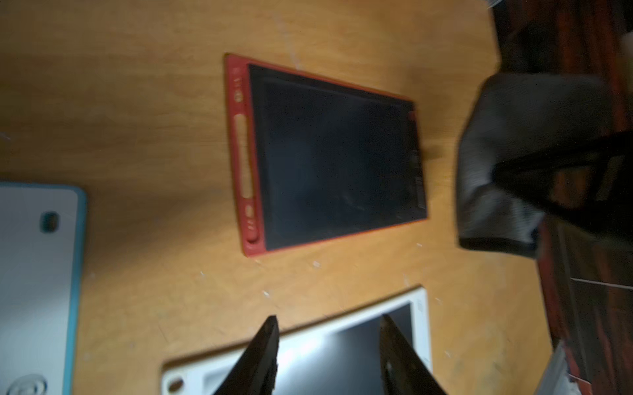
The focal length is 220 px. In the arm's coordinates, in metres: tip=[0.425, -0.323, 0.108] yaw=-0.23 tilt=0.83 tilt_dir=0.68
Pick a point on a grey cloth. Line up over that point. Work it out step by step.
Grey cloth: pixel (550, 121)
Where the gripper would land: (259, 286)
Error right in the image ≈ 0.174 m
Error up in the image ≈ 0.115 m
Image right, in the arm's axes = (cos(yaw), sin(yaw)) = (cos(-0.23), sin(-0.23)) = (0.974, -0.228)
Image up, in the arm's axes = (-sin(yaw), cos(yaw)) = (0.228, 0.974)
Move = error right × image right + error up × image up = 0.174 × (0.974, -0.228) + 0.115 × (0.228, 0.974) = (0.196, 0.072) m
New position = tip + move = (0.425, -0.323) + (0.196, 0.072) = (0.621, -0.251) m
Length of the move = √(0.196² + 0.072²) = 0.209 m
Lined up before the move (within 0.02 m)? 0.209 ≥ 0.02, so no
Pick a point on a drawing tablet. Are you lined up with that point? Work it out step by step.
Drawing tablet: pixel (326, 163)
Where the gripper would land: (259, 286)
Error right in the image ≈ 0.057 m
Error up in the image ≈ 0.098 m
Image right, in the arm's axes = (cos(yaw), sin(yaw)) = (cos(-0.23), sin(-0.23)) = (0.974, -0.228)
Image up, in the arm's axes = (-sin(yaw), cos(yaw)) = (0.228, 0.974)
Move = error right × image right + error up × image up = 0.057 × (0.974, -0.228) + 0.098 × (0.228, 0.974) = (0.078, 0.082) m
New position = tip + move = (0.425, -0.323) + (0.078, 0.082) = (0.503, -0.241) m
Length of the move = √(0.078² + 0.082²) = 0.113 m
Lined up (within 0.02 m)? 0.113 ≥ 0.02, so no
